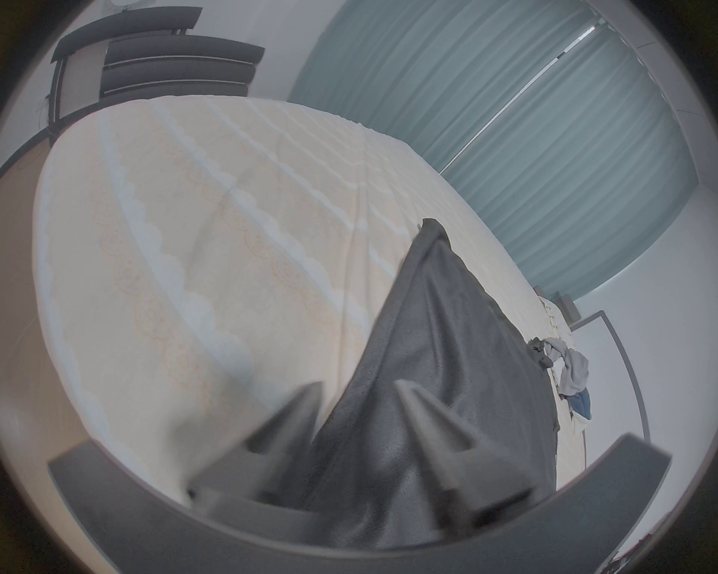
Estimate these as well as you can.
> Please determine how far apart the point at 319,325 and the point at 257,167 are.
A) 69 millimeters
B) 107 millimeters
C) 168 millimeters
C
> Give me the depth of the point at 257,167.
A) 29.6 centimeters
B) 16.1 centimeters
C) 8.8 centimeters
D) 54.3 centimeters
B
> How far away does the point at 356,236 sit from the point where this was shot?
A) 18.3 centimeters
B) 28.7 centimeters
A
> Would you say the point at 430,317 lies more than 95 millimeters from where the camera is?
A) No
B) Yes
B
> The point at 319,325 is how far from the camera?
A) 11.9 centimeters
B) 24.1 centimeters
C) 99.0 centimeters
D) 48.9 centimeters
A
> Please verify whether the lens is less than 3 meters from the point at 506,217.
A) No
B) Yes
B
